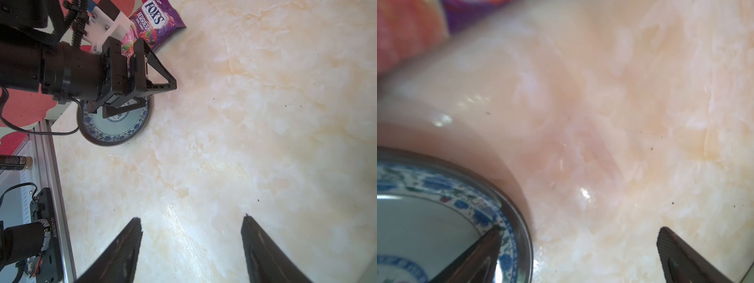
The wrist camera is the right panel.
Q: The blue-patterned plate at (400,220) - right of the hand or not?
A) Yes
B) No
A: B
